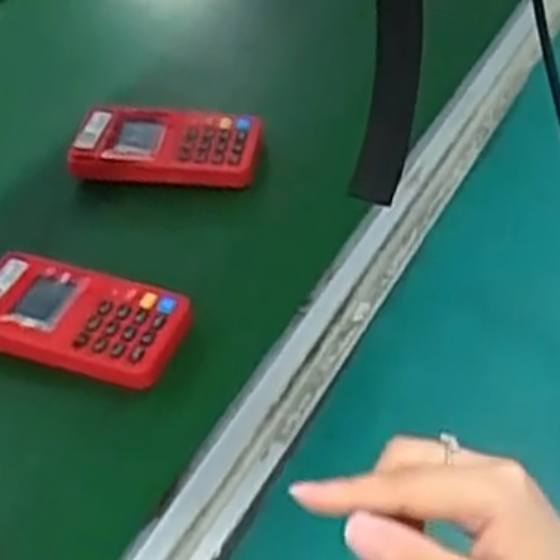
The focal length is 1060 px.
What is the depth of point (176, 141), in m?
0.715
